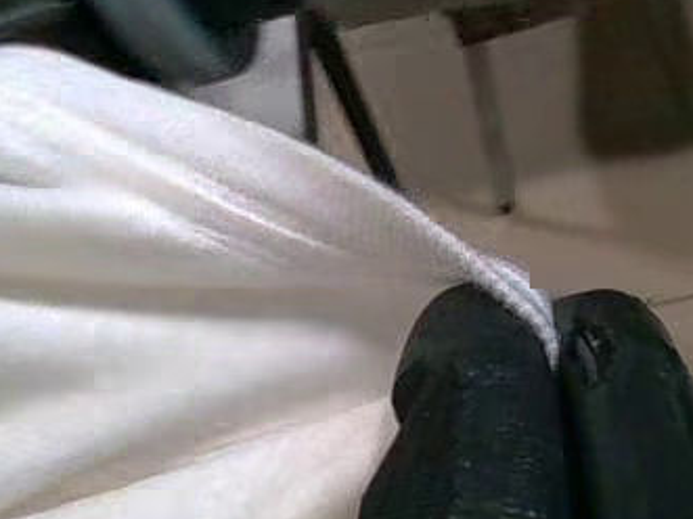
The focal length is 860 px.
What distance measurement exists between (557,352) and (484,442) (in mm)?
20

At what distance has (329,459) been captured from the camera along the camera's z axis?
10.7 centimetres

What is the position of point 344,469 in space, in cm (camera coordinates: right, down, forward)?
(0.0, 2.6, 10.5)

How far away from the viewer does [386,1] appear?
0.167 metres

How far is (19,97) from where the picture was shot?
139mm

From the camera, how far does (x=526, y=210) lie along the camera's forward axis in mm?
1006

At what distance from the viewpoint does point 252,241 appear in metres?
0.116

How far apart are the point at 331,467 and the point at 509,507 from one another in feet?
0.164

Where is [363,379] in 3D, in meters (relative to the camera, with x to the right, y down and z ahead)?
(0.002, 0.015, 0.109)

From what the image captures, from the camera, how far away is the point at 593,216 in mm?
981

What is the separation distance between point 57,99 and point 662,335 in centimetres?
10.1

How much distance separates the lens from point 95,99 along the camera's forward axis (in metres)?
0.139

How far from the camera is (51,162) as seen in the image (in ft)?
0.426

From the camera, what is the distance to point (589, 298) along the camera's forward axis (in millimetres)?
86

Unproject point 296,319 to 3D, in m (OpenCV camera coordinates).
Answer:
(-0.006, 0.008, 0.114)

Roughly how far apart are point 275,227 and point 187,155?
22mm
